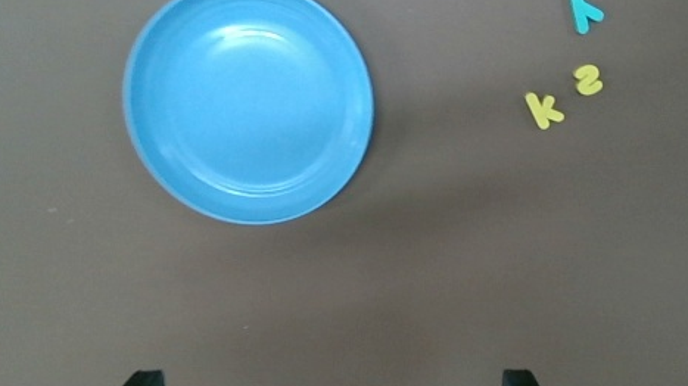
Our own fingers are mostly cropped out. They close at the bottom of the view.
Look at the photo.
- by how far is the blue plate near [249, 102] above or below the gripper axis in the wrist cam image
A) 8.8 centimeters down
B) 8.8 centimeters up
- B)
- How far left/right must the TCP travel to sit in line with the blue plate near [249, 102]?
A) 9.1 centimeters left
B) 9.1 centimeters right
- A)
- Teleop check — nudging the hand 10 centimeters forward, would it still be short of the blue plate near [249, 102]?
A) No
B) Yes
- B)
